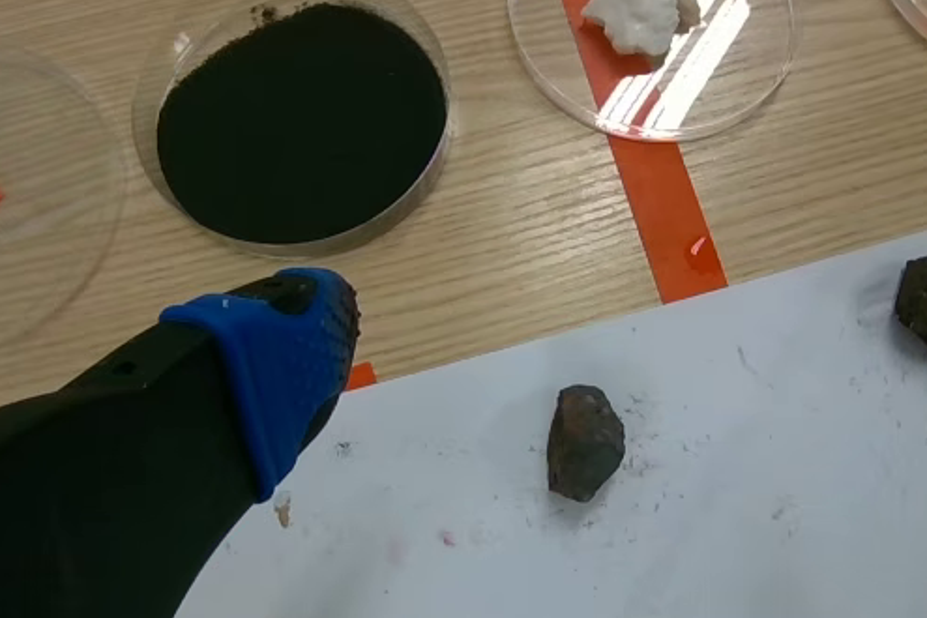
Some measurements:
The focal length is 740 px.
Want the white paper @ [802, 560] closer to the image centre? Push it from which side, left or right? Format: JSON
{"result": "right"}
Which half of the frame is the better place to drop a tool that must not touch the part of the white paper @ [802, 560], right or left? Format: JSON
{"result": "left"}
